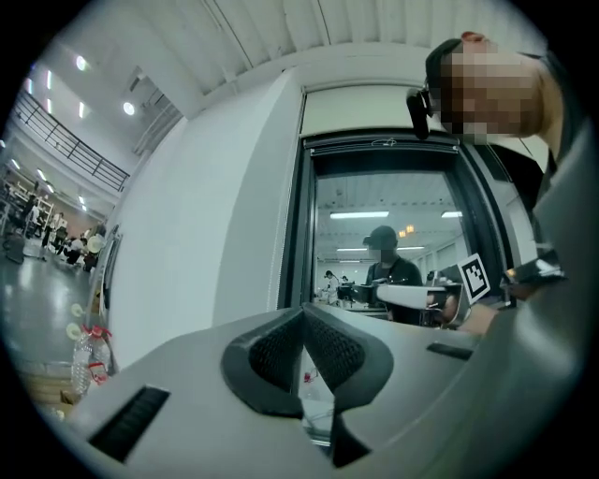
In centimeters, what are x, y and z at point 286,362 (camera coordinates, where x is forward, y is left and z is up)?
(7.9, 0.9, -8.7)

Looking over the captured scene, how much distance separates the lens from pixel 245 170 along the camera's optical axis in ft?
1.12

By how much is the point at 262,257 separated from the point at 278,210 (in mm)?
183

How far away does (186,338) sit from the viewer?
0.05m

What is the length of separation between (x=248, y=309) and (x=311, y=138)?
79.7 cm

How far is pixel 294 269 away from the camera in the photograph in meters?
0.50

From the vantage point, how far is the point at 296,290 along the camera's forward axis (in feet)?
1.56

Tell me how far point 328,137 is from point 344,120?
0.563 feet

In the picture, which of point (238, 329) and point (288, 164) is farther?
point (288, 164)

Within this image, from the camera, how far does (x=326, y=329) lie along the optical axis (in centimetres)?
7.6

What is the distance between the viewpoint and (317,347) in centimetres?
8.4

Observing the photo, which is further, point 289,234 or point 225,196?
point 289,234

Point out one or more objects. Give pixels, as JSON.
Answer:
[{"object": "uncovered glass", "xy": [393, 242]}]

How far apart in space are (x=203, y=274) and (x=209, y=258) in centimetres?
3.8

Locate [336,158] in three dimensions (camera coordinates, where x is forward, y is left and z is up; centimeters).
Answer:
(62.7, -17.7, 39.2)

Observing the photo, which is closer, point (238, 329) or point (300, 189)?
point (238, 329)

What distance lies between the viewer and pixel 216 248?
28.1cm

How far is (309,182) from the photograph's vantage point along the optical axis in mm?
612
